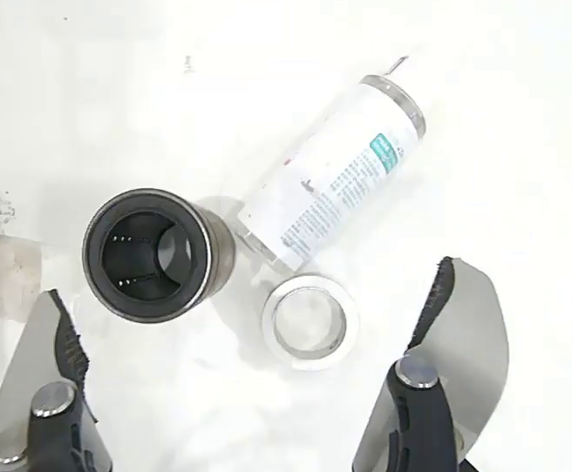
**Depth reading at the spot at pixel (291, 65)? I need it in inches. Reply in plain English.**
Depth: 9.0 in.

**Tell me the distance between the camera and the white bottle seen at (336, 169). I need it in inches. Reply in plain English.**
Close to 7.3 in.

**The spot at pixel (178, 350) to the white bottle seen at (336, 169), how far? I need it in inches. Reply in plain English.**
The distance is about 5.1 in.

